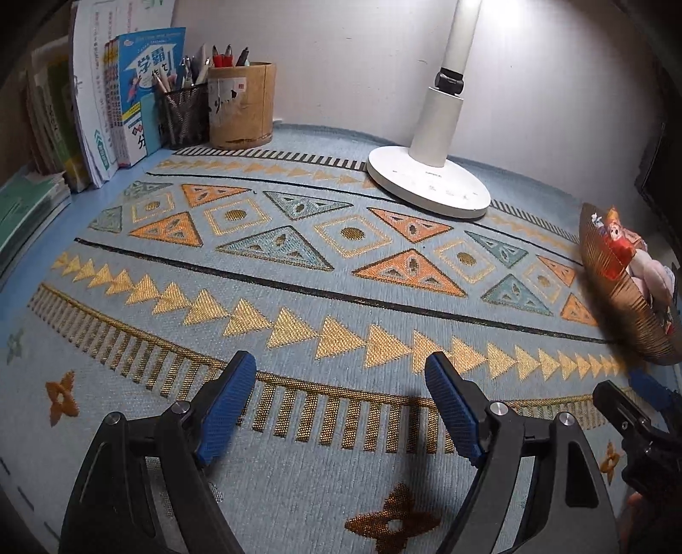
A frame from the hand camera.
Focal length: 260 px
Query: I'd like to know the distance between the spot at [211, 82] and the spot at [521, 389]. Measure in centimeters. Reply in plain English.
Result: I'd say 44.4 cm.
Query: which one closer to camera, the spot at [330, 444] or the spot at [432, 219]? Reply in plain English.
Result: The spot at [330, 444] is in front.
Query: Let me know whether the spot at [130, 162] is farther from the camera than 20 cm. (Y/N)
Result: Y.
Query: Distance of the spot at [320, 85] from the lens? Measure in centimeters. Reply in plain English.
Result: Estimated at 30.1 cm.
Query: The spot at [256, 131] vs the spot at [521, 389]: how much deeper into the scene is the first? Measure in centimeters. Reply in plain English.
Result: Approximately 16.5 cm.
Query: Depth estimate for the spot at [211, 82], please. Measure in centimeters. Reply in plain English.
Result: It's 23.1 cm away.
